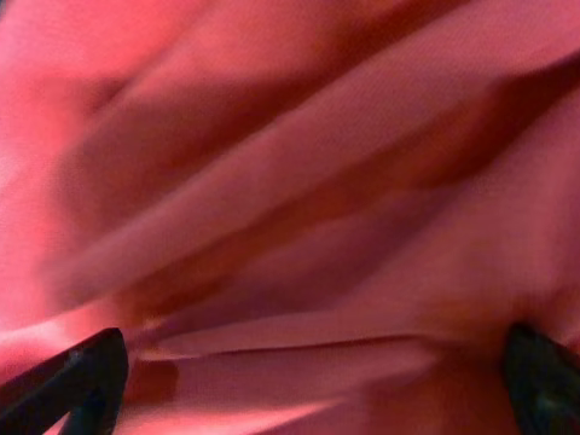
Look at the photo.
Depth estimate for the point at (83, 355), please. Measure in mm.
81 mm.

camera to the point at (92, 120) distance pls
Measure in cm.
9.6 cm.

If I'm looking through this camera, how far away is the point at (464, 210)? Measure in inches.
3.3 in.

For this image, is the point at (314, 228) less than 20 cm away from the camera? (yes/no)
Yes.

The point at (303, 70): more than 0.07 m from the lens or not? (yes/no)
Yes.

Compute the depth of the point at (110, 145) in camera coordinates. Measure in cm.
9.4 cm.

